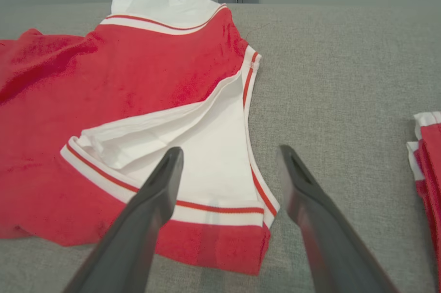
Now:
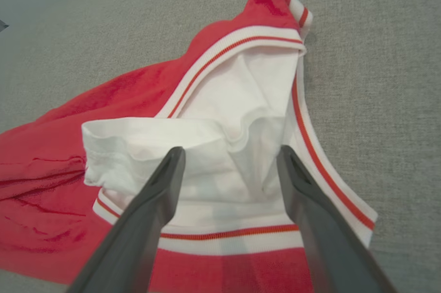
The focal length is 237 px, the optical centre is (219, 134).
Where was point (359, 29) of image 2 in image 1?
[300, 131]
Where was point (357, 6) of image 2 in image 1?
[301, 110]
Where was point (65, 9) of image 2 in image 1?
[20, 23]
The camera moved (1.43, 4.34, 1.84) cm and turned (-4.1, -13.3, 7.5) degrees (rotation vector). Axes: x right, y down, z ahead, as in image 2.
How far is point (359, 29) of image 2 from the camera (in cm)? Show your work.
In image 1: (300, 131)
Lens distortion: small
Without the rotation = (300, 131) rotated by (4.1, 13.3, -7.5) degrees = (366, 97)
Shift in y = 97 - 29 = 68 px
Pixels from centre = 97 - 134 = -37 px
Depth = (focal length * move down - pixels from centre * move ahead) / shift = (237 * 4.34 - (-37) * 1.84) / 68 = (1028.58 - (-68.08)) / 68 = 1096.66 / 68 = 16.1 cm
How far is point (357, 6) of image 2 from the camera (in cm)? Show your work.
In image 1: (301, 110)
Lens distortion: small
Without the rotation = (301, 110) rotated by (4.1, 13.3, -7.5) degrees = (365, 73)
Shift in y = 73 - 6 = 67 px
Pixels from centre = 73 - 134 = -61 px
Depth = (focal length * move down - pixels from centre * move ahead) / shift = (237 * 4.34 - (-61) * 1.84) / 67 = (1028.58 - (-112.24)) / 67 = 1140.82 / 67 = 17.0 cm
